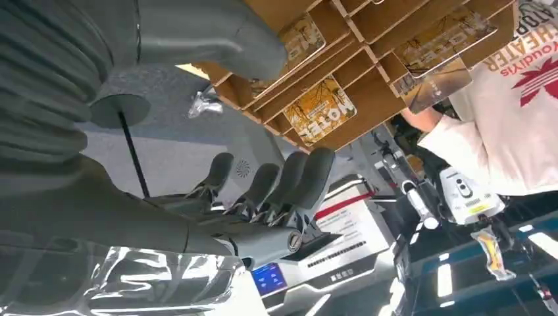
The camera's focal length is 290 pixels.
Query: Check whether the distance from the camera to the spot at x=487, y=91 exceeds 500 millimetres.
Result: yep
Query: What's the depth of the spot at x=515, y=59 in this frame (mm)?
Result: 808
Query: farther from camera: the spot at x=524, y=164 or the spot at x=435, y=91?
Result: spot at x=524, y=164
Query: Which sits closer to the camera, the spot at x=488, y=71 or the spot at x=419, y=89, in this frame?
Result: spot at x=419, y=89
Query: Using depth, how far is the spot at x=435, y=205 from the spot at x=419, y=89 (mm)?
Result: 1993
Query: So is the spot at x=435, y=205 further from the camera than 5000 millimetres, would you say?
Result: nope
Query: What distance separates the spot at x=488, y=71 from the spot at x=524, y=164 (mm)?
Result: 292
